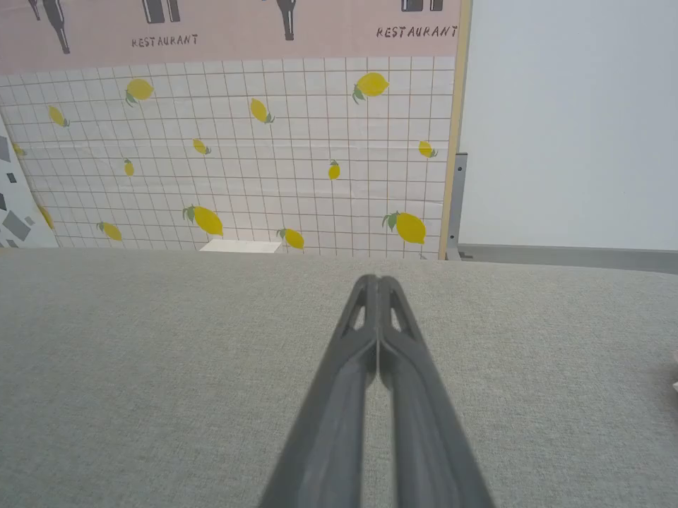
(1) Depth reading at point (190, 463) in mm? Roughly is fine.
Solution: Point (190, 463) sits about 214 millimeters away.
(2) I want the one farther from the camera, point (599, 39) or point (176, 431).
Solution: Point (599, 39) is more distant.
(3) How far into the scene is point (270, 182), counting from the camera in mm? Roughly is fine.
Solution: 956 millimeters from the camera.
(4) Does point (253, 335) appear deeper in the image than point (557, 269)? Return a boolean.
Solution: False
(5) Report the depth value at point (656, 149). Use mm. Roughly is fine.
Solution: 860 millimeters from the camera.
(6) Checking: how far is point (253, 335) from point (599, 39) in mm? Roughly is fine.
Solution: About 1040 millimeters, straight-line.
(7) Distance from point (656, 149) to point (176, 431) in mm? Roughly is fine.
Solution: It's about 1215 millimeters.
